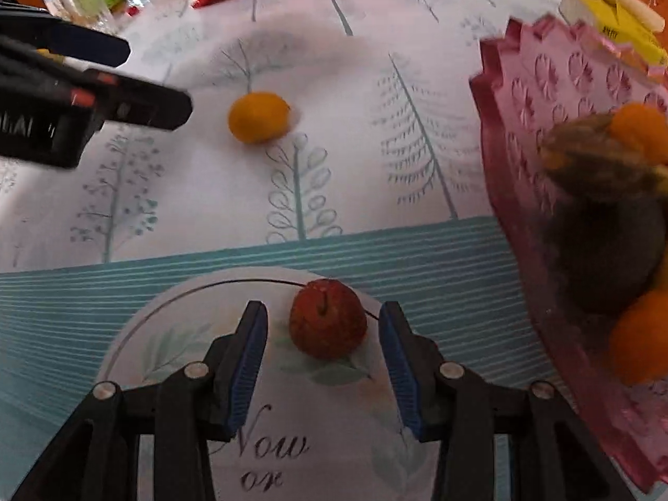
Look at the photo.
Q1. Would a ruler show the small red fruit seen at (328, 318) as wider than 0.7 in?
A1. yes

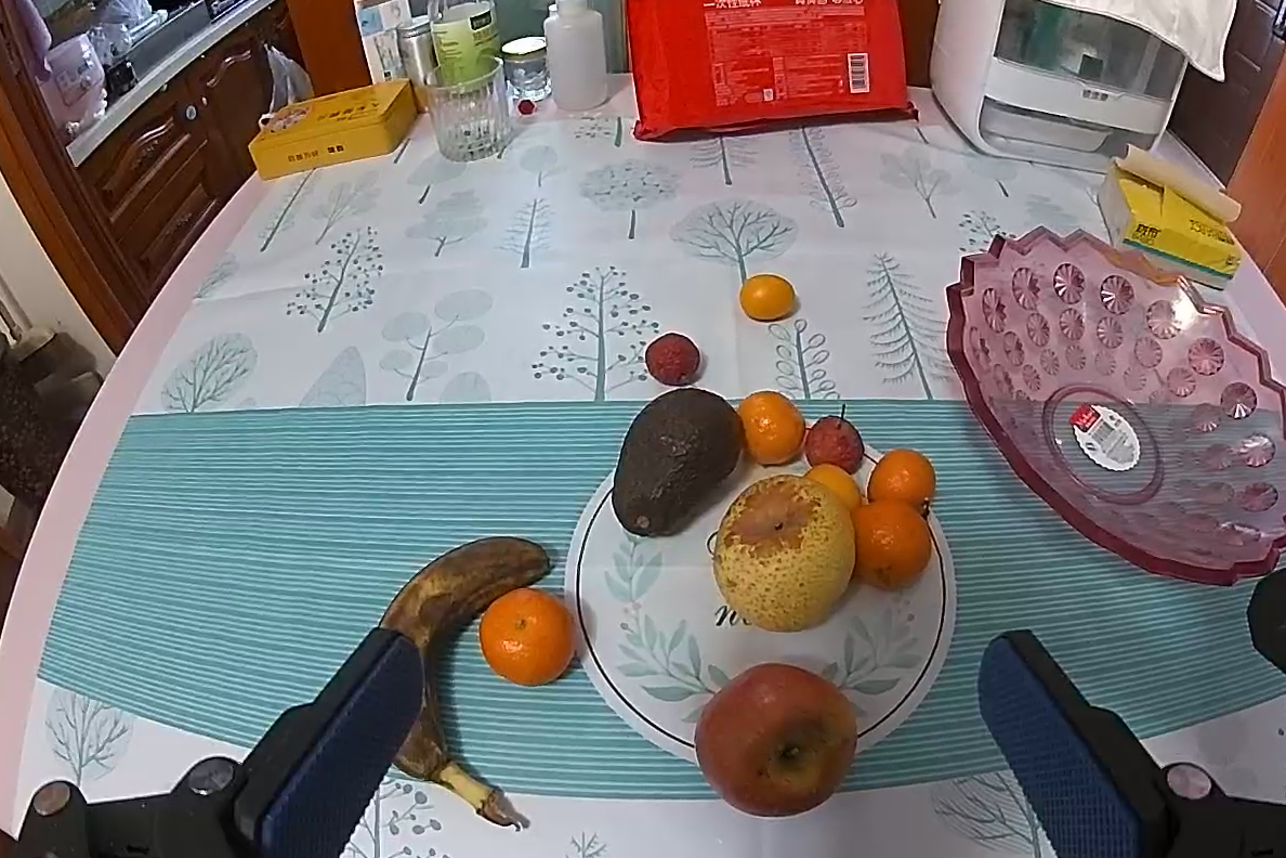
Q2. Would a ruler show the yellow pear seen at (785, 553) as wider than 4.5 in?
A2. no

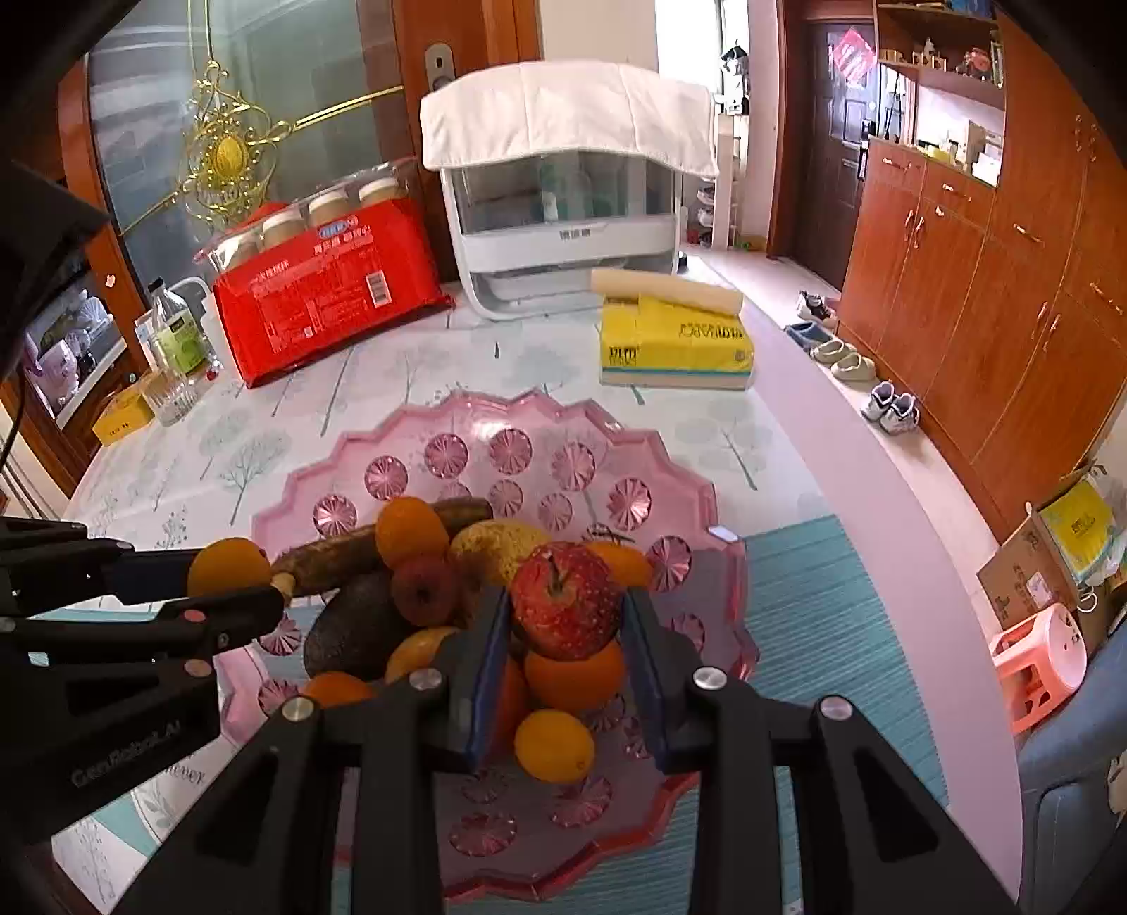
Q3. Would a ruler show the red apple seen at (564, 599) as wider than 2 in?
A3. no

